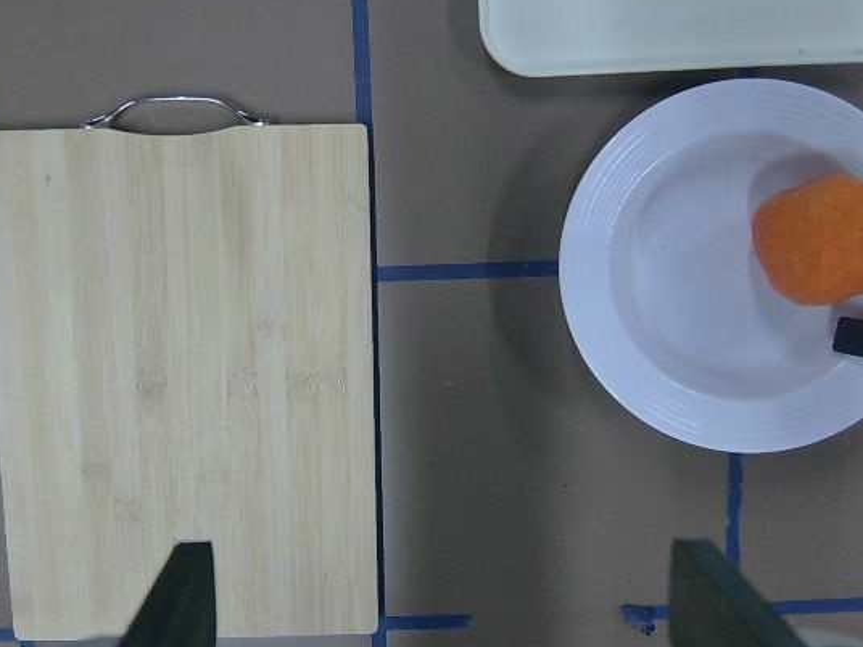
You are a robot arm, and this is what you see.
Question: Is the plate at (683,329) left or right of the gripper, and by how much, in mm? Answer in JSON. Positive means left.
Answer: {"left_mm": -178}

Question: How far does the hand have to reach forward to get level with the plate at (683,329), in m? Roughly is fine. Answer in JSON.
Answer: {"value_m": 0.32}

